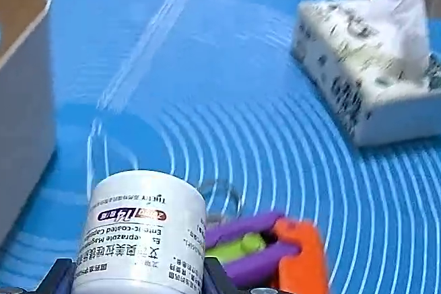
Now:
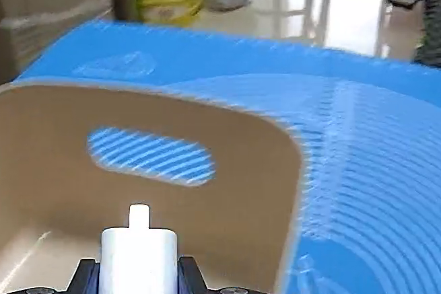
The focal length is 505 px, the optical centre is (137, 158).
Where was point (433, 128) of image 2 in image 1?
[260, 25]
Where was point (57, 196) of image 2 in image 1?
out of view
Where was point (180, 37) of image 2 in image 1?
out of view
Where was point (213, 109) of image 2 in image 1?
out of view
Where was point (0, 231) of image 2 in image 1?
out of view
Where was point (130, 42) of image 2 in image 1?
out of view
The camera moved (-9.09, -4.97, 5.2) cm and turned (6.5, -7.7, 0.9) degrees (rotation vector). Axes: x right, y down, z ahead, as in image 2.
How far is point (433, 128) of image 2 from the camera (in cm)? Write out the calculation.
Match in image 1: (260, 25)
Lens distortion: too large to triangulate
Estimated depth ≈ 40.2 cm
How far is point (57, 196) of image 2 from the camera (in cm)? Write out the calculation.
Match in image 1: out of view, so can't triangulate
Estimated depth ≈ 33.9 cm
